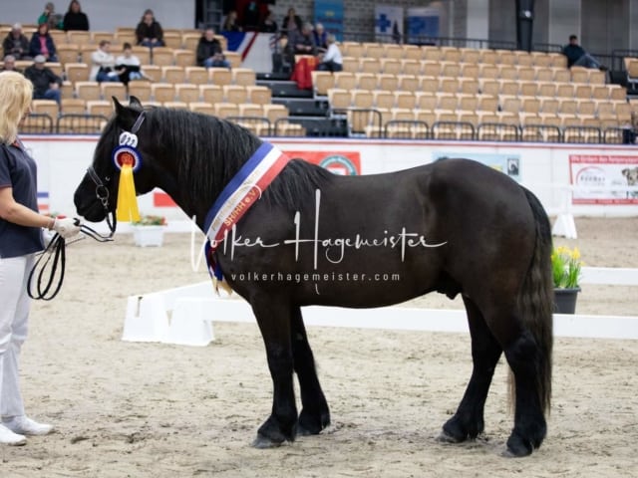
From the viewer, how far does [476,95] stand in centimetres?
2264

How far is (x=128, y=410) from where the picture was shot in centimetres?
589

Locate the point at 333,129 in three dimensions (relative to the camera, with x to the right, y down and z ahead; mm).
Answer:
(307, -2321, 19594)

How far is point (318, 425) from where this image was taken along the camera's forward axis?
542 cm

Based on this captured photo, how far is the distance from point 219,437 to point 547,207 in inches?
538

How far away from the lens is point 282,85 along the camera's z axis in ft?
73.0

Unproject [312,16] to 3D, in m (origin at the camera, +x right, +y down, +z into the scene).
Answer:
(-0.21, -7.12, 29.47)

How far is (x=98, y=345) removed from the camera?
7969mm

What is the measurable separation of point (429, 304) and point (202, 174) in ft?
17.6

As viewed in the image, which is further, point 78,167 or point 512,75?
point 512,75

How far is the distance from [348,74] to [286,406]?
1700cm

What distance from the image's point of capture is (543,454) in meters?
4.91

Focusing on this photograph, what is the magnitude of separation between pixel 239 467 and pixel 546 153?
15551mm

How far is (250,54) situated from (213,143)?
20.1 meters

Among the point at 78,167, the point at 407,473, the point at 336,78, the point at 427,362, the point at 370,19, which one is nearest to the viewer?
the point at 407,473

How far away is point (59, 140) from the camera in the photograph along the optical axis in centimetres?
1614

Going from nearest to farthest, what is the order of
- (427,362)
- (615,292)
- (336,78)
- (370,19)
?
(427,362) < (615,292) < (336,78) < (370,19)

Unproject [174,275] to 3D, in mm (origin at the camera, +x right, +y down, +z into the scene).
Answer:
(-1840, 465, 11773)

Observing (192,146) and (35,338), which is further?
(35,338)

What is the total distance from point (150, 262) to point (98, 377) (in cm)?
627

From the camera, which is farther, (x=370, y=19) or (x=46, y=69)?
(x=370, y=19)

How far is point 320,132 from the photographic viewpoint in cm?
1916

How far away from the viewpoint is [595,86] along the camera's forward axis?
24531mm
